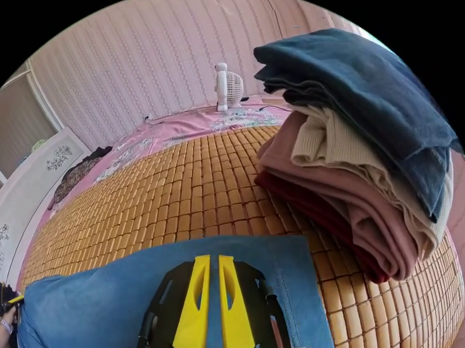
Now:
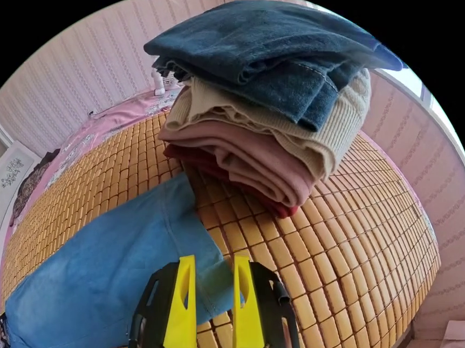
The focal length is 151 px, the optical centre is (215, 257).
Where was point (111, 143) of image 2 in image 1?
[176, 152]
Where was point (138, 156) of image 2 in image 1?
[213, 174]
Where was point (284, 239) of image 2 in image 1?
[370, 302]
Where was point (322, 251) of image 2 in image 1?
[395, 316]
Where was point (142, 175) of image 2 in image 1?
[221, 198]
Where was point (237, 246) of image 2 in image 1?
[334, 307]
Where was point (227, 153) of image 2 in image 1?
[366, 218]
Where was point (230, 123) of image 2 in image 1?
[370, 185]
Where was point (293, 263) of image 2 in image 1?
[374, 327]
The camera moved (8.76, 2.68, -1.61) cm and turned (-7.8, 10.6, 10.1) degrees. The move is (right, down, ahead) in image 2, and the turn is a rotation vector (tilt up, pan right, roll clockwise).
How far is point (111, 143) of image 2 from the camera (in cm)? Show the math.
In image 1: (176, 152)
Lens distortion: too large to triangulate
Estimated depth ≈ 34.3 cm
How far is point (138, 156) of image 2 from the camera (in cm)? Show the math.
In image 1: (213, 174)
Lens distortion: too large to triangulate
Estimated depth ≈ 27.9 cm
